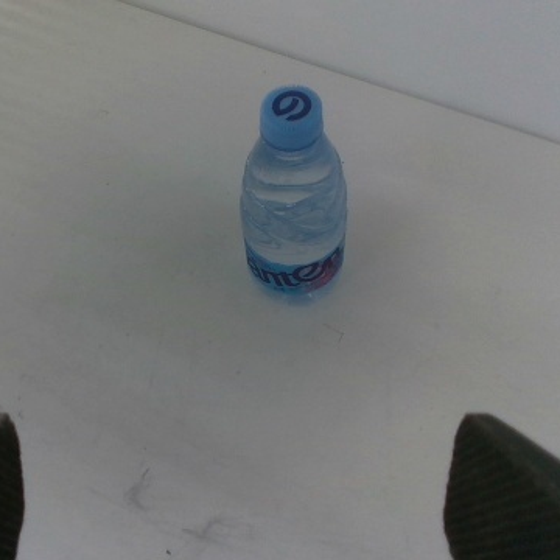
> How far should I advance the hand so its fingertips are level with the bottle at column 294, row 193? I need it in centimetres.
28.7
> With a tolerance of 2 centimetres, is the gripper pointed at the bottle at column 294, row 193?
no
